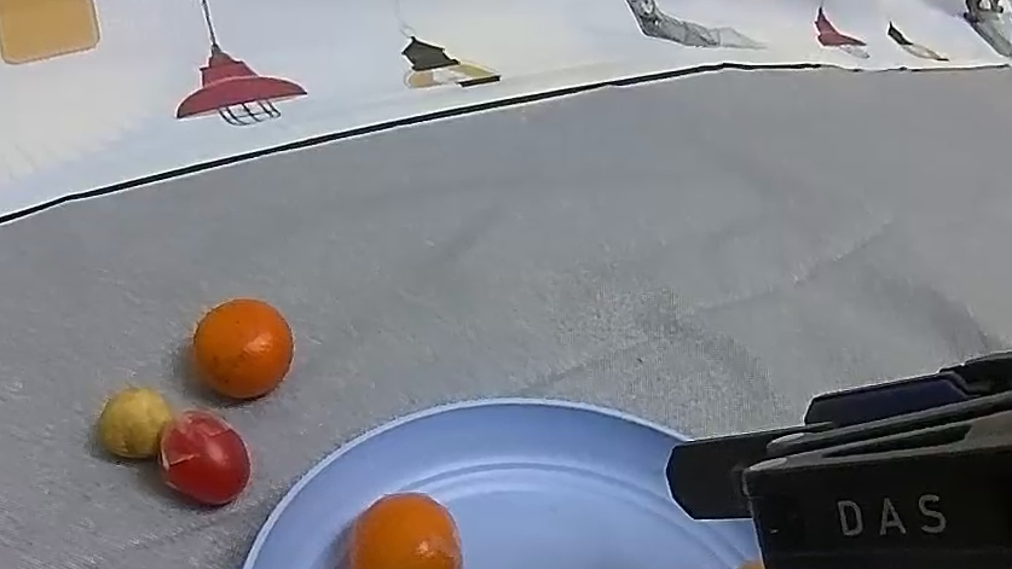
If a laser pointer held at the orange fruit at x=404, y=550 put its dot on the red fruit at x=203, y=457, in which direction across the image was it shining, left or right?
left
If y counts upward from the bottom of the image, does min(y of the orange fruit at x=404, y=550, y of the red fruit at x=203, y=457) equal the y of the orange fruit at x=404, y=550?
yes
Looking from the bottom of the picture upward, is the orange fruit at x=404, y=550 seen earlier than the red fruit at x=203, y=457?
yes
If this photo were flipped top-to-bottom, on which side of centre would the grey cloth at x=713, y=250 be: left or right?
right
